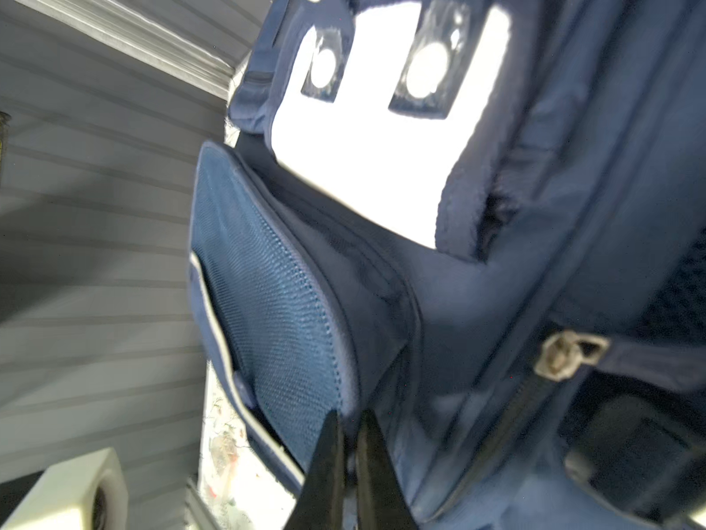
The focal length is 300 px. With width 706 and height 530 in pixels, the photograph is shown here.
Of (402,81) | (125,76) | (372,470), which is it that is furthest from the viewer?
(125,76)

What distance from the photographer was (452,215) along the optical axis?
0.089m

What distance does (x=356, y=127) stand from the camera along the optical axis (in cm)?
12.2

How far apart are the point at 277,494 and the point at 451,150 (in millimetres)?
404

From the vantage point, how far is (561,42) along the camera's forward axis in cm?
7.5

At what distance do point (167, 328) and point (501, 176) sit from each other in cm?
59.3

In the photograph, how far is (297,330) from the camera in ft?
0.367

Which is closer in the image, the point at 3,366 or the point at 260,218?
the point at 260,218

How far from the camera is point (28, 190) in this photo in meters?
0.416

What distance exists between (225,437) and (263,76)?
0.469 m

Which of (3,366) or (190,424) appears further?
(190,424)

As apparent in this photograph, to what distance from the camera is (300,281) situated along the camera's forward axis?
0.104 metres

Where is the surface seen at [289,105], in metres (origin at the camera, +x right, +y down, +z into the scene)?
(-0.034, -0.080, 0.158)

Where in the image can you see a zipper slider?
[557,354]

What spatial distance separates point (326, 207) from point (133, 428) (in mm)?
564

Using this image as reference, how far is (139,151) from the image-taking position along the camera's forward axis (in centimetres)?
51.0

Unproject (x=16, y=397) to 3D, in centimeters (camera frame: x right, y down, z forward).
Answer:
(-45.3, 16.7, 40.5)

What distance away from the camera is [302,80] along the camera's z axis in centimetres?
15.0
